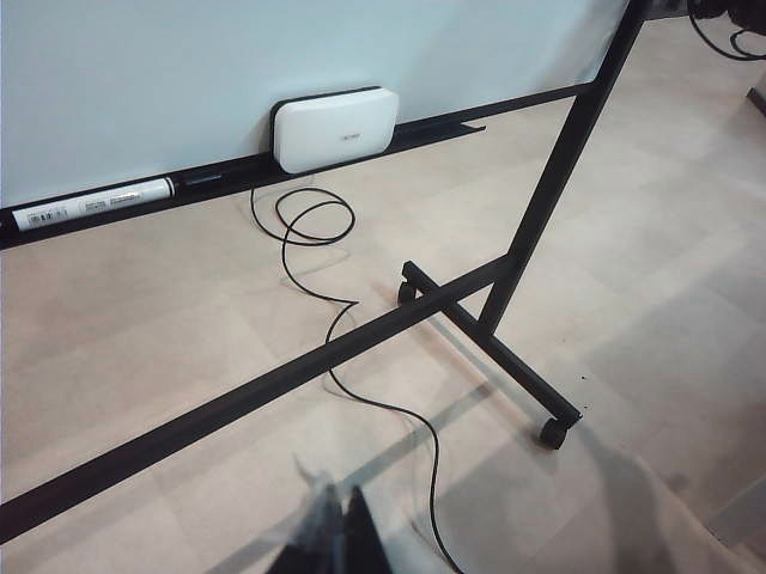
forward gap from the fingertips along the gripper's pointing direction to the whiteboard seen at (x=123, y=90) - 33 cm
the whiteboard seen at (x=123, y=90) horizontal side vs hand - Left
